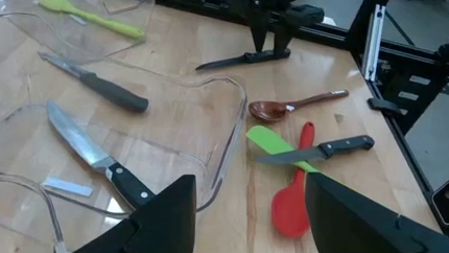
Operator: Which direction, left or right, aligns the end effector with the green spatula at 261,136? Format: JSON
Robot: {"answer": "right"}
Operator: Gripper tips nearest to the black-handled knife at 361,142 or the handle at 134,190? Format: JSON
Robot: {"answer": "handle"}
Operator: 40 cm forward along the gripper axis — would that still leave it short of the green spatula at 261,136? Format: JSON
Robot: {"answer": false}
